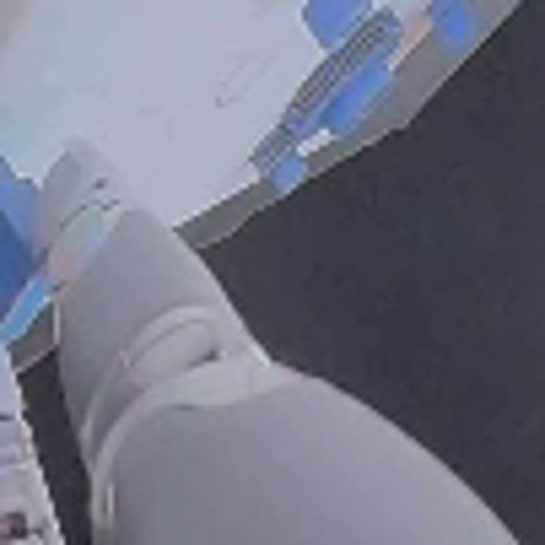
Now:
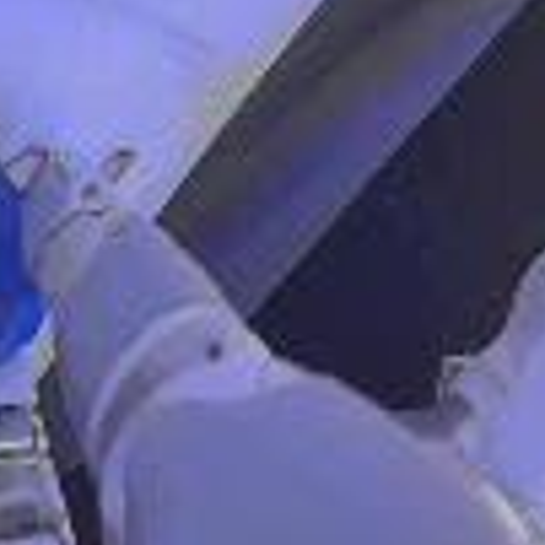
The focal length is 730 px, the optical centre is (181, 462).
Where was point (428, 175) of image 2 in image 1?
out of view
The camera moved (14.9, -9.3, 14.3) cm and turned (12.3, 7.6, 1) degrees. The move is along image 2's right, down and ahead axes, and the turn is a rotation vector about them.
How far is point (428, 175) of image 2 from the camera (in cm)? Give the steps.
In image 1: out of view, so can't triangulate
Depth ~ 59.4 cm
